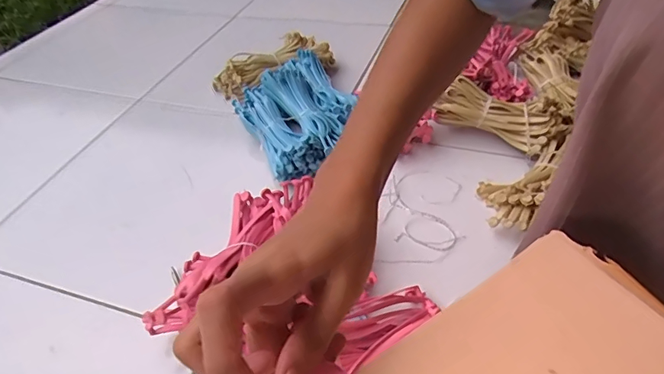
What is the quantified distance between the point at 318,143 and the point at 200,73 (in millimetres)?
483

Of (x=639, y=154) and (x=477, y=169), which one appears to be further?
(x=477, y=169)

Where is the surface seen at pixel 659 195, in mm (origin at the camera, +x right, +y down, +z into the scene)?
(177, 5, 248)

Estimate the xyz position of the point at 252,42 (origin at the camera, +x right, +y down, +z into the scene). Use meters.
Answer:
(-0.196, -0.355, 1.126)

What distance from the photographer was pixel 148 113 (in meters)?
0.82

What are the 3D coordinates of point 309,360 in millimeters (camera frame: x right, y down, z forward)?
(-10, 79, 208)

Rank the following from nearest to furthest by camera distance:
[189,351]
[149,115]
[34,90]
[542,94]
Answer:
[189,351]
[542,94]
[149,115]
[34,90]

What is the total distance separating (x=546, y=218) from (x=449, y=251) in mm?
286

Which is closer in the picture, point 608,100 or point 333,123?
point 608,100

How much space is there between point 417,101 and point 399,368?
0.16m

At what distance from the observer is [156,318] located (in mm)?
420

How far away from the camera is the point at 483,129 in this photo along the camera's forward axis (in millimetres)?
684

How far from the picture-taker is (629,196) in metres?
0.27

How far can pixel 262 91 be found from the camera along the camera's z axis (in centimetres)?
73.4

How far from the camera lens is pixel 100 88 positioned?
54.62 inches

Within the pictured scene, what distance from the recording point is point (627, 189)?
10.50 inches

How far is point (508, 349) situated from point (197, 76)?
0.90 metres

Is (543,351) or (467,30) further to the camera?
(467,30)

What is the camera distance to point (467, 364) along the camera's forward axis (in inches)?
8.57

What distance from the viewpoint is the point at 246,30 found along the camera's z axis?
1.08 m

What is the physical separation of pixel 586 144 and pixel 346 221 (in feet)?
0.46

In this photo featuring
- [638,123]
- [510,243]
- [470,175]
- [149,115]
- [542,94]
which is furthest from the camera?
[149,115]

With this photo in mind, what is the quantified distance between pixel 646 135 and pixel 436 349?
15.2 cm
